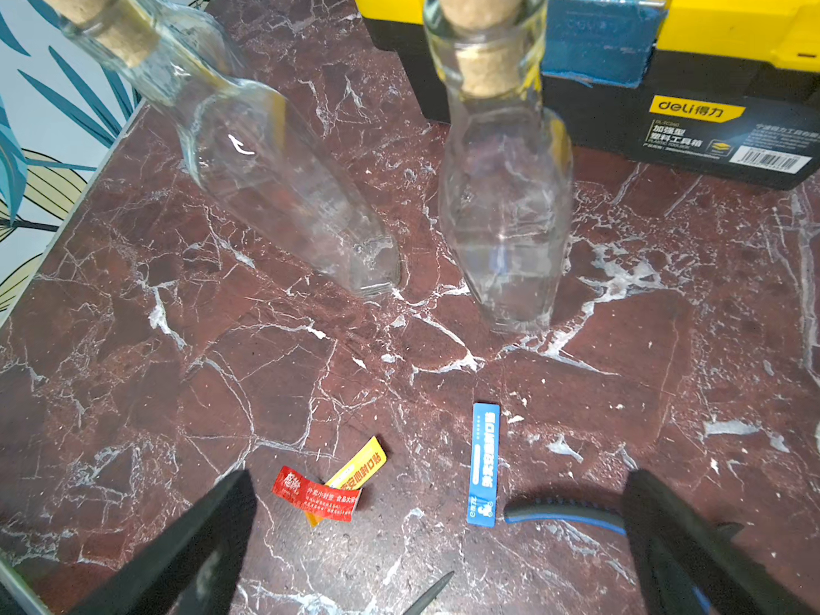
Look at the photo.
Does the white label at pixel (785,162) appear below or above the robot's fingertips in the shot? In the shot, the white label at pixel (785,162) is above the robot's fingertips.
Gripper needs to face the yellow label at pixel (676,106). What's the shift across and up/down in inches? Depth aside, aligning with the yellow label at pixel (676,106) needs a move of 6.6 in right and 2.7 in up.
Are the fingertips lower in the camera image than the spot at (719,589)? No.
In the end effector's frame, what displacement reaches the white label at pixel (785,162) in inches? To touch the white label at pixel (785,162), the robot must shift its gripper 9.8 in right, 1.4 in up and 8.5 in forward.
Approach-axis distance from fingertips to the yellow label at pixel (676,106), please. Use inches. To be level with the yellow label at pixel (676,106), the gripper must still advance 8.9 in.
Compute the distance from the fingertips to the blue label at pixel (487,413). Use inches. The blue label at pixel (487,413) lies roughly 8.6 in from the fingertips.
